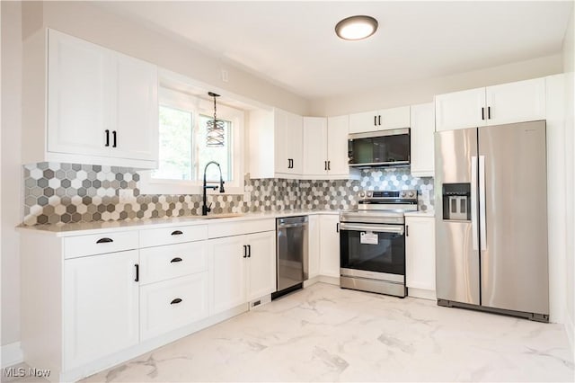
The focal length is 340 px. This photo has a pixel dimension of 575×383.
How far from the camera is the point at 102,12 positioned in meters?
2.45

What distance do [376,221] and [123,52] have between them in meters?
2.94

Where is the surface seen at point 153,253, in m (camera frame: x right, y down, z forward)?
(-0.96, 0.44, 2.39)

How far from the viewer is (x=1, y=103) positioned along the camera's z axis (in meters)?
2.23

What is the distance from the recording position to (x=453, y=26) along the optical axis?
2756mm

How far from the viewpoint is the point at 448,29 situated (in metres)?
2.80

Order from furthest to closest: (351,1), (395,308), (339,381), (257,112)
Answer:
1. (257,112)
2. (395,308)
3. (351,1)
4. (339,381)

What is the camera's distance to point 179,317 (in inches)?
100

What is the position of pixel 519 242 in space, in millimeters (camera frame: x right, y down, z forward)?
(2083, 455, 3008)

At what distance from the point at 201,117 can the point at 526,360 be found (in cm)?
340

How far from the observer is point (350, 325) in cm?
287

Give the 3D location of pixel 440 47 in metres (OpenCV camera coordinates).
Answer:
(1.44, -1.35, 3.14)

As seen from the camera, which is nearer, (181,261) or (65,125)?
(65,125)

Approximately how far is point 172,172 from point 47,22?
58.2 inches

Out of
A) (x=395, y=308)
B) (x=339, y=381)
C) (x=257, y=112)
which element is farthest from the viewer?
(x=257, y=112)

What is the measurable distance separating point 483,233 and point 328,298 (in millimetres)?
1667

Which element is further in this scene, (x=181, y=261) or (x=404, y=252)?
(x=404, y=252)

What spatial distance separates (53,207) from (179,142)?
127 cm

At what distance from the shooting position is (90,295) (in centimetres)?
204

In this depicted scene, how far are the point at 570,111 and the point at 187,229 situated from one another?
10.2 feet

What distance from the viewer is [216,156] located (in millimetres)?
3752

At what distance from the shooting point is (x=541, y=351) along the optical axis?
2361 mm

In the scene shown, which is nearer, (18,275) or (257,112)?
(18,275)
